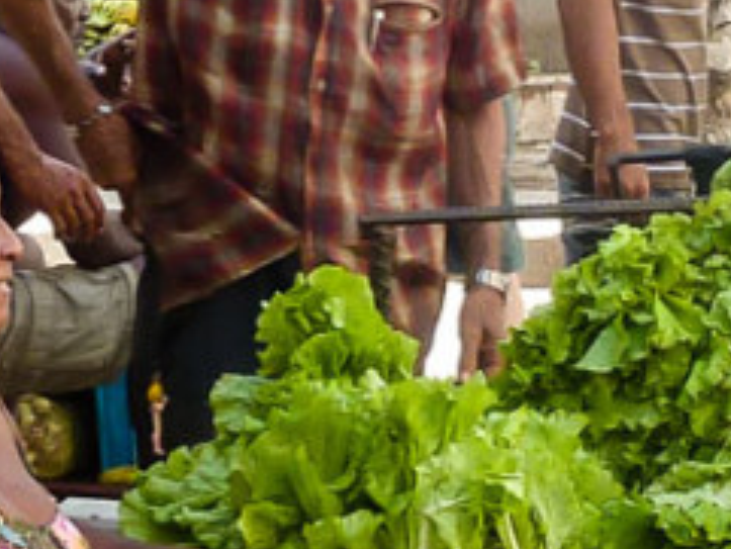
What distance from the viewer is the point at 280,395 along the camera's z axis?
4.34 metres

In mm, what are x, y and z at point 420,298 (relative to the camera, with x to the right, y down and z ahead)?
(107, 48, 6058)

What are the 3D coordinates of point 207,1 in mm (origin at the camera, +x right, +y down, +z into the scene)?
(-299, -519, 5863)

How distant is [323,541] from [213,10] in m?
2.05

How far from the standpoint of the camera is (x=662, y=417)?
14.6 ft

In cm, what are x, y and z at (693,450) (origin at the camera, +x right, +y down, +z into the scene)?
(47, 25, 440)

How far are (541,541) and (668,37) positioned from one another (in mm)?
3386

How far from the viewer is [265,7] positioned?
5.82m

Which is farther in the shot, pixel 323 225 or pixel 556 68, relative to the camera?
pixel 556 68

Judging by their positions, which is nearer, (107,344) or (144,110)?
(144,110)

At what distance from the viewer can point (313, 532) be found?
4006mm

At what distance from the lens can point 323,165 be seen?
5.86m

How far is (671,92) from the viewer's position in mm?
7398

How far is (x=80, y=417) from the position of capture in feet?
23.9

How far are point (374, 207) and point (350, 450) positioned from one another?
1.85 m

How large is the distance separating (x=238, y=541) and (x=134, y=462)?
3.07m

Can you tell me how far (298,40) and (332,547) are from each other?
2.00 meters

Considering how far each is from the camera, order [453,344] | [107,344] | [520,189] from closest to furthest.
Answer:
[107,344], [453,344], [520,189]

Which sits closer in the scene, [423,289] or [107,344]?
[423,289]

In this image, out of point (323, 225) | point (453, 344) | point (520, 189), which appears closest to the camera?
point (323, 225)

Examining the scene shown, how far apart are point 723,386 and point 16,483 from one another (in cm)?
100

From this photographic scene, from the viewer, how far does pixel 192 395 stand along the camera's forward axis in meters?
6.01

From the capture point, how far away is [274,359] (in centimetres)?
461
